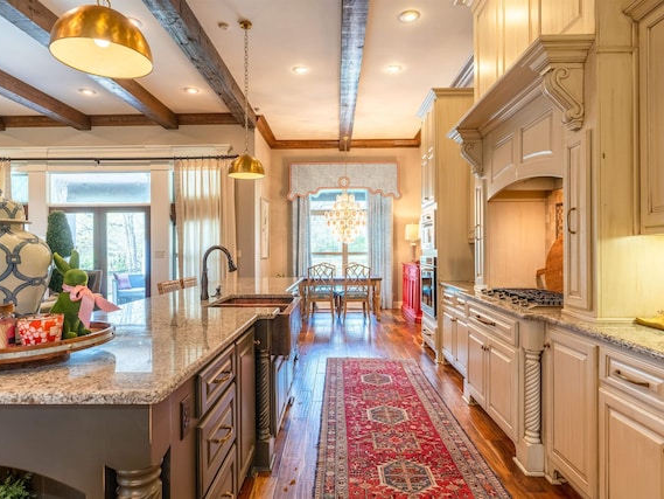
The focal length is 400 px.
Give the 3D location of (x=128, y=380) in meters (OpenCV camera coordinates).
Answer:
(-0.50, 0.32, 0.98)

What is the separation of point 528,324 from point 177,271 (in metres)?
5.00

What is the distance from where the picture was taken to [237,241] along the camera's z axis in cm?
587

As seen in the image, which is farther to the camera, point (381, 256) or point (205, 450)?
point (381, 256)

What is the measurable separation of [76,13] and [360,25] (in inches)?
92.4

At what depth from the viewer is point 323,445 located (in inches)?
95.5

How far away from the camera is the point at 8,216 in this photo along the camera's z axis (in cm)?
112

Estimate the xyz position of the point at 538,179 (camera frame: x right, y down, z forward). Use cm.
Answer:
(147, -50, 286)

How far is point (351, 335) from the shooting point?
5.39 metres

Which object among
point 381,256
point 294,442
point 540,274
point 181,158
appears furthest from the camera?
point 381,256

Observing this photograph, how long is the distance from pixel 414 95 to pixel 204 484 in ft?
16.5

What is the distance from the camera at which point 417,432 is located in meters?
2.58

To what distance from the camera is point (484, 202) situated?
3169 mm

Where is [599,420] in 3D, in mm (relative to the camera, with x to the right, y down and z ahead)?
(1099, 701, 1653)

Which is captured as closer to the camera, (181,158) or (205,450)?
(205,450)

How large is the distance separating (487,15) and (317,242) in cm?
537

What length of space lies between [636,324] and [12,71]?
5872 millimetres

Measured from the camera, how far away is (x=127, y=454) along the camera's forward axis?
0.93m

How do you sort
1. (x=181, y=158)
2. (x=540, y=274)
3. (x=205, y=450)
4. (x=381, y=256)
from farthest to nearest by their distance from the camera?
(x=381, y=256)
(x=181, y=158)
(x=540, y=274)
(x=205, y=450)

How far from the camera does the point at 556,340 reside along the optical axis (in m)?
1.98

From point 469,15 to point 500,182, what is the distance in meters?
1.56

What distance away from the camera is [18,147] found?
5.81m

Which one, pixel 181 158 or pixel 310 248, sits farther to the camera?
pixel 310 248
